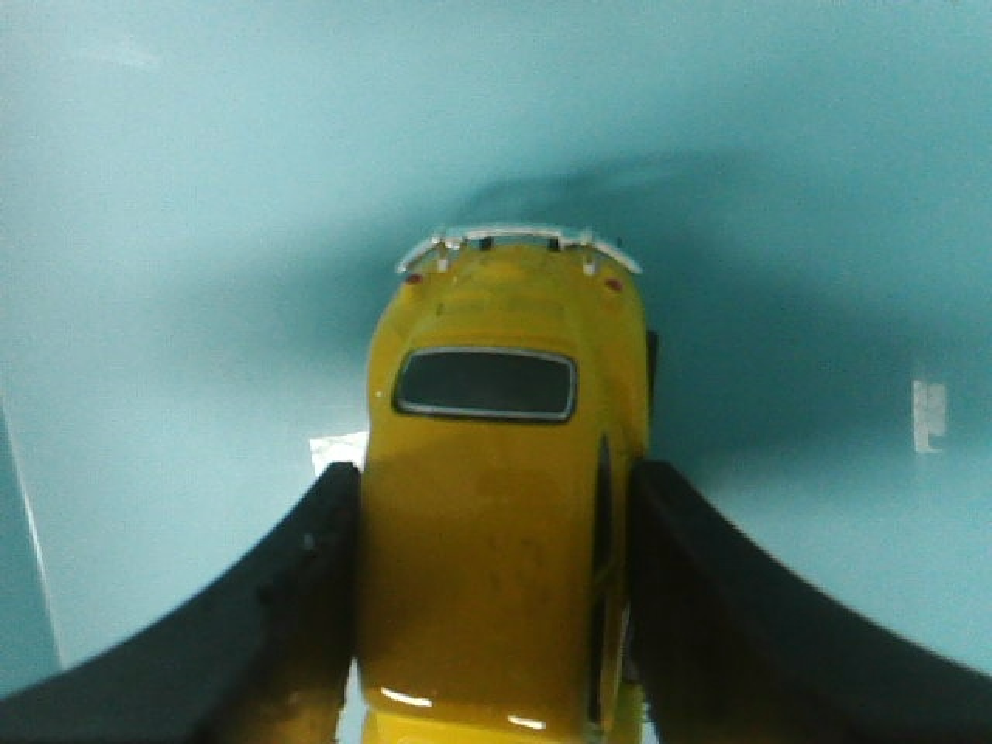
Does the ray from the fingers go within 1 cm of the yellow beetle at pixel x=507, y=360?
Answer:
No.
